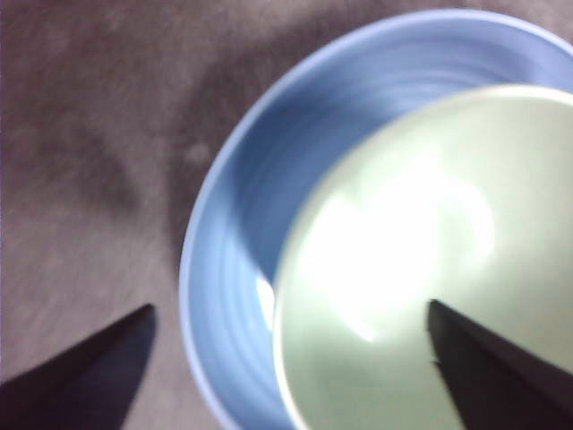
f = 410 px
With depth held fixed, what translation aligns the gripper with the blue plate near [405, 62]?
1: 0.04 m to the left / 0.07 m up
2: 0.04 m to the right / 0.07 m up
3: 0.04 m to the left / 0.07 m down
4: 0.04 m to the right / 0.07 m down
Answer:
2
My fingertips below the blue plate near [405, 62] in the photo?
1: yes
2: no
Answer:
1
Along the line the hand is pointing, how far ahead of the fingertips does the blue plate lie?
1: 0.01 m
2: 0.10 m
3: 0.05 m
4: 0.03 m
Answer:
3
